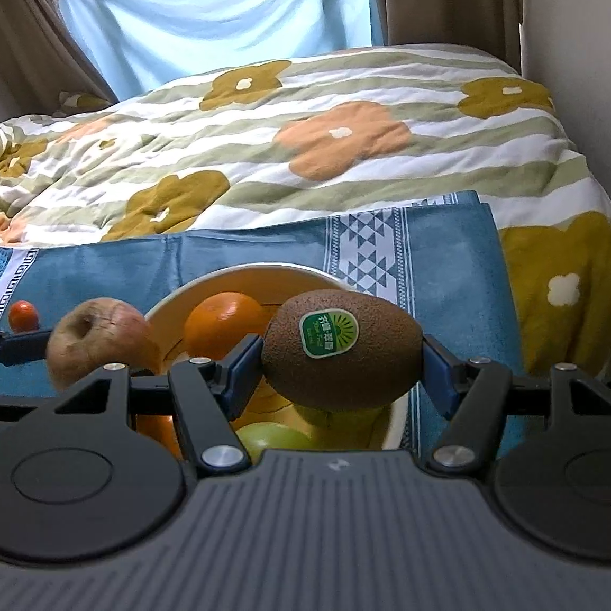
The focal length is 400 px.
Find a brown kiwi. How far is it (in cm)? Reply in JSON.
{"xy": [371, 361], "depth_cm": 12.0}
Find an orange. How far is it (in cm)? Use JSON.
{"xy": [221, 320], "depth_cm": 23.5}
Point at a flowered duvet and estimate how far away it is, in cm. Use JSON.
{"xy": [371, 127], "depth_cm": 80.8}
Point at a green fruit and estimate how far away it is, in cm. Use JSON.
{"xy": [256, 437], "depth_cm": 17.9}
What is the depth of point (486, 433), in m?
0.06
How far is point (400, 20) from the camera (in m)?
1.18
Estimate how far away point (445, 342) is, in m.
0.25
